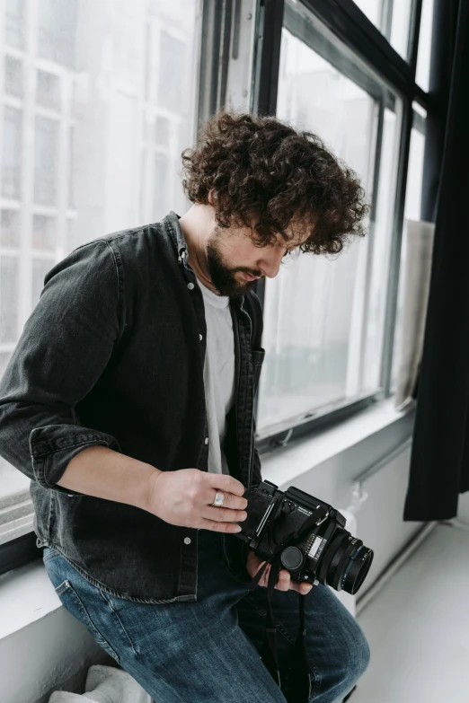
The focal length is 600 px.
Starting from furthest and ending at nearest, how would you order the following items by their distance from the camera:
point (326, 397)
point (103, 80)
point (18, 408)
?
point (326, 397)
point (103, 80)
point (18, 408)

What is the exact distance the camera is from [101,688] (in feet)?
3.14

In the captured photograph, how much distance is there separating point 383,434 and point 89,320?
1667 mm

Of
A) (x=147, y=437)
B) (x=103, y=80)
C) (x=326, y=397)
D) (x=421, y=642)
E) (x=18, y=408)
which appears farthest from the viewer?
(x=326, y=397)

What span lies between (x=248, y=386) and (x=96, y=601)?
1.49 feet

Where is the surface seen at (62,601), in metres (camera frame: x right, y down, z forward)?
(-0.26, 0.38, 0.92)

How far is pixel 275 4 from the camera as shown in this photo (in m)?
1.44

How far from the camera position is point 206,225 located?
99 cm

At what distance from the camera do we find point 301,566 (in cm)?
90

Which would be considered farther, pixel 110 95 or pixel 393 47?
pixel 393 47

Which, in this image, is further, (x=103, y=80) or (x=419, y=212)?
(x=419, y=212)

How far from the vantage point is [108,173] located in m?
1.15

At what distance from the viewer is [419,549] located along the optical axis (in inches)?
99.8

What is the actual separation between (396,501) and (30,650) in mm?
1781

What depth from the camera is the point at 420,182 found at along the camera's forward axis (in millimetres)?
2701

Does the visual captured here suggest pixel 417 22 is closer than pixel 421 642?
No

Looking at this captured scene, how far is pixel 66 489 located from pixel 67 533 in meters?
0.15

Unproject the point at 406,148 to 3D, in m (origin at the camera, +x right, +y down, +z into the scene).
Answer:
(0.72, -0.84, 2.48)

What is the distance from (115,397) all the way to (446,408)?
164 centimetres

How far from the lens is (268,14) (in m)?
1.43

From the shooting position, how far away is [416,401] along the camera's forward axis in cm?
242

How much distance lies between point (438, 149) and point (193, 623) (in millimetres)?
2274

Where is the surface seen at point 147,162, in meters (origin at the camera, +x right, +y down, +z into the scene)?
(-0.18, -0.40, 1.25)
